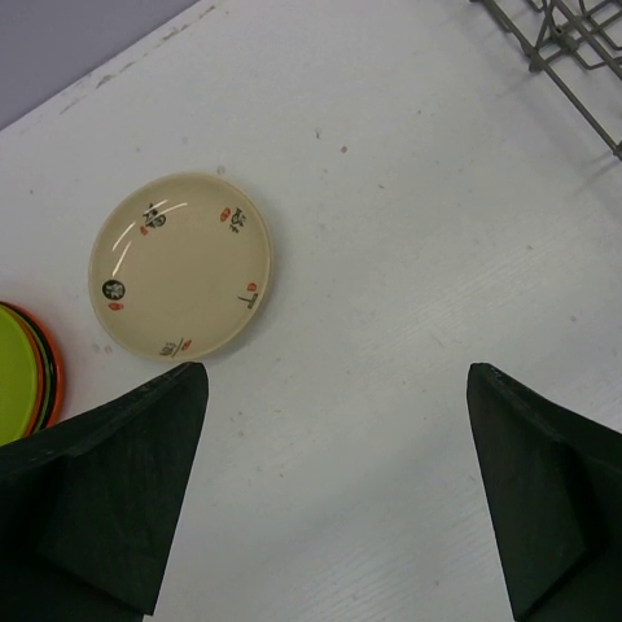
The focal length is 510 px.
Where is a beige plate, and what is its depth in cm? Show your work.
Location: (183, 255)
Edge pixels: (112, 335), (248, 200)
Size in the image = sqrt((248 - 112)**2 + (335 - 200)**2) = 192 px
Real size ~ 15.3 cm
Depth = focal length * real size / size in the image = 510 * 15.3 / 192 = 40.6 cm
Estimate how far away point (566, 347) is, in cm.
38.1
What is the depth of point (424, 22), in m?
0.435
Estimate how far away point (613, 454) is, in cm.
7.9
